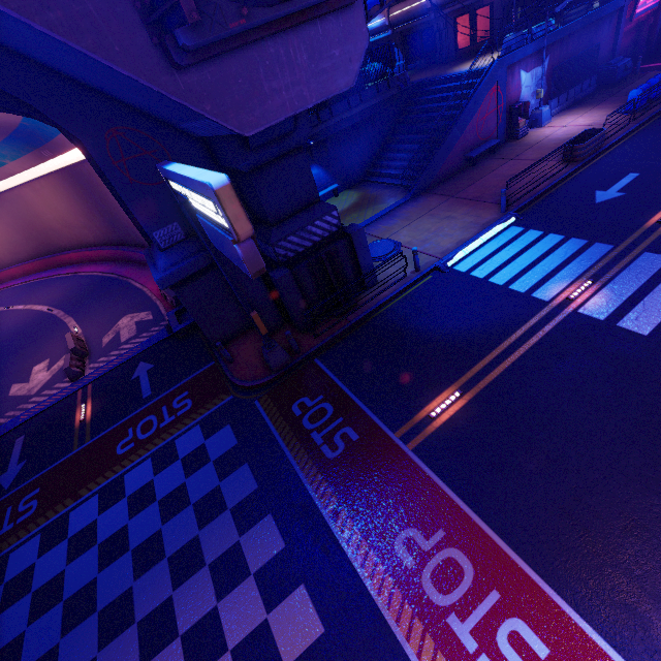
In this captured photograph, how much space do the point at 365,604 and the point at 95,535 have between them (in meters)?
8.14

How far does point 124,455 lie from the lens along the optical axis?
11641mm

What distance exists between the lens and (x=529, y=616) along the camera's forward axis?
576 cm

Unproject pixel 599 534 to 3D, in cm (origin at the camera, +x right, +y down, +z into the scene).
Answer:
(510, 387, 627)

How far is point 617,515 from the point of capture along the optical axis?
6.39 metres

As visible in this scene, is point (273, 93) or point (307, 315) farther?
point (307, 315)

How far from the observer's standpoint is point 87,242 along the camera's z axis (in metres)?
31.0

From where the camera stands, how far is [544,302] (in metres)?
10.9

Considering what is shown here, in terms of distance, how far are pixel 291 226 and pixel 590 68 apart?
27.7 meters

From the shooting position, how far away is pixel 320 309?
13492mm

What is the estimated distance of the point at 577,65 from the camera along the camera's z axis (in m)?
22.2

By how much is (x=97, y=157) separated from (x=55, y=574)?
39.6ft

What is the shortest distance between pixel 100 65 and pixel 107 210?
73.2 feet

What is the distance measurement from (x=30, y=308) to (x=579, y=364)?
3719 centimetres

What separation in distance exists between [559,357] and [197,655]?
36.6ft

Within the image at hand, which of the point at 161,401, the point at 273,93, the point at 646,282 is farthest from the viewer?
the point at 161,401

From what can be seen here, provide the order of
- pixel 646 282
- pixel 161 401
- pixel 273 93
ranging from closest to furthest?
pixel 273 93
pixel 646 282
pixel 161 401

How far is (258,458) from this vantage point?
9.87m

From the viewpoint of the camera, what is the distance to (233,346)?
1419 centimetres

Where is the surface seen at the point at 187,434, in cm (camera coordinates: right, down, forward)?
(-497, 361, 1148)

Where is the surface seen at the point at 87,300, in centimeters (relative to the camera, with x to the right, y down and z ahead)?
(-1835, -230, 2494)

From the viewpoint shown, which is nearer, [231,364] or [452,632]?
[452,632]

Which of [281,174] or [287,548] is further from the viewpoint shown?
[281,174]
